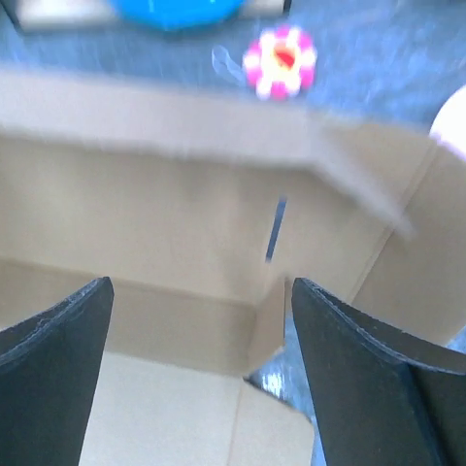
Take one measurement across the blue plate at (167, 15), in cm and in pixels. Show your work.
Physical size ≈ 11.0 cm
Opposite edges: (121, 15), (229, 15)
Apparent size = 229 - 121 = 108 px
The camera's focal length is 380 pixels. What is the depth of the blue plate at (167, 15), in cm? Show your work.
Distance = focal length × physical size / apparent size = 380 × 11.0 / 108 = 38.7 cm
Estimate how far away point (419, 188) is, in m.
0.19
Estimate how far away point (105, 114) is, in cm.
15.6
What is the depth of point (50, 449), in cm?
9.0
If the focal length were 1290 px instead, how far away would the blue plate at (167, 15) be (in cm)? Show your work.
Distance = focal length × physical size / apparent size = 1290 × 11.0 / 108 = 131.4 cm
